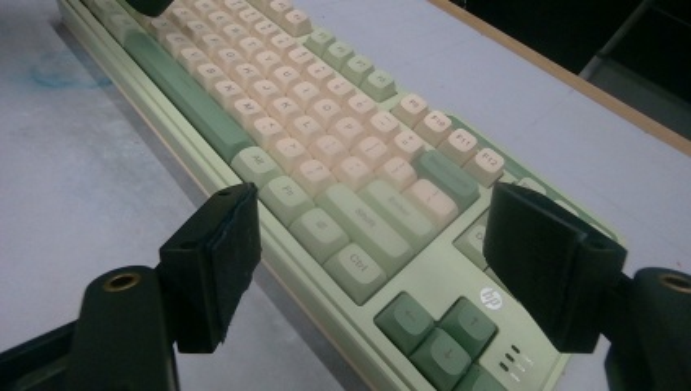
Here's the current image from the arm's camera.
The keyboard at (326, 139) lies at roughly 0.19 m from the camera.
Relative to the camera, the spot at pixel (636, 69) sits at a depth of 1.29 m.
The vector from the keyboard at (326, 139) to the spot at pixel (523, 166) has a length of 0.12 m.
The distance from the camera to the spot at pixel (535, 246) comes out to 0.08 m.
The spot at pixel (486, 184) has a depth from the camera of 0.20 m.
Looking through the camera, the spot at pixel (634, 201) is about 0.27 m away.
Along the camera's viewing axis, the spot at pixel (523, 166) is 0.21 m out.
From the viewpoint of this photo, the spot at pixel (276, 365) is 0.14 m away.
